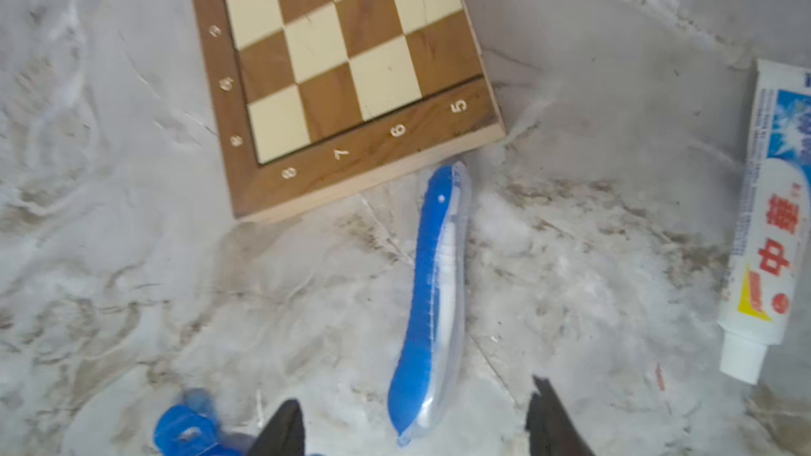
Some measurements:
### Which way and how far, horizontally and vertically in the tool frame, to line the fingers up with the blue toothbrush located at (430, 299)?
Move the gripper 0.4cm to the right and 3.7cm down.

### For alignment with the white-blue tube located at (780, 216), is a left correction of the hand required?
no

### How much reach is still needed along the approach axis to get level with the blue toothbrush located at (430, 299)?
7.8cm from the fingertips.

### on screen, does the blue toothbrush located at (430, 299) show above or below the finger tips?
The blue toothbrush located at (430, 299) appears above the finger tips in the picture.

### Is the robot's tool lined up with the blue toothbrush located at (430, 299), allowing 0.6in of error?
no

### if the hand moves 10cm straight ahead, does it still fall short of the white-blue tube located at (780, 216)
no

